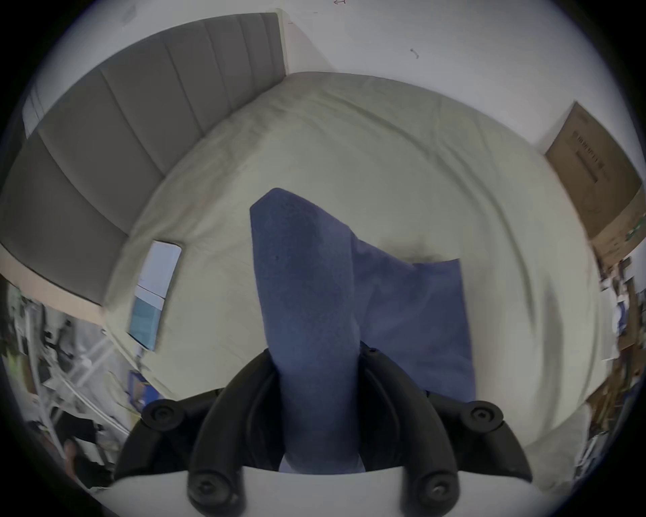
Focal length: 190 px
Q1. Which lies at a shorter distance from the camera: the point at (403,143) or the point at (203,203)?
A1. The point at (203,203).

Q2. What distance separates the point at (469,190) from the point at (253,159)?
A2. 16.4 inches.

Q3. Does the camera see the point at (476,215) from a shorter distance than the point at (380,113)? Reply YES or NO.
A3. YES.

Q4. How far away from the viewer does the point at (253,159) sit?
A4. 12.7 inches.

